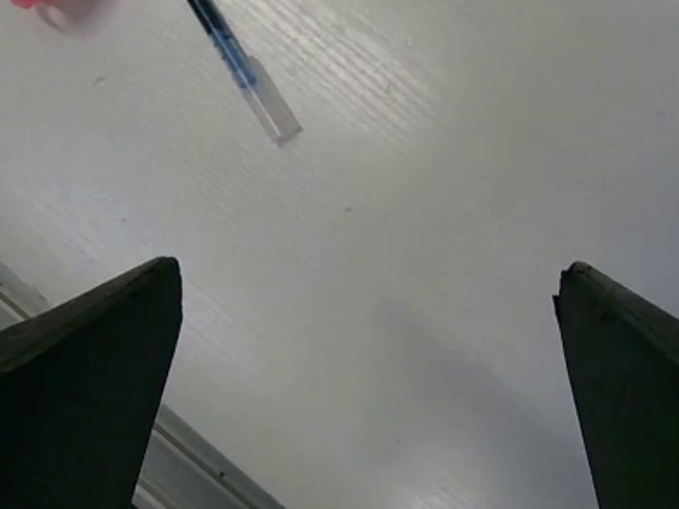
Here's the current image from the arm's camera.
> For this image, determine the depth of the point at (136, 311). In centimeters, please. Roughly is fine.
13 centimeters
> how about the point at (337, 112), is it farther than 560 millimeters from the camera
No
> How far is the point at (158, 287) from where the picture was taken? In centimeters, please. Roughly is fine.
14 centimeters
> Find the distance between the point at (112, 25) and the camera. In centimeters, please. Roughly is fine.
35 centimeters
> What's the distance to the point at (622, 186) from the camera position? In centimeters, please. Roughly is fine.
31 centimeters
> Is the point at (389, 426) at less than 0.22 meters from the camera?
No
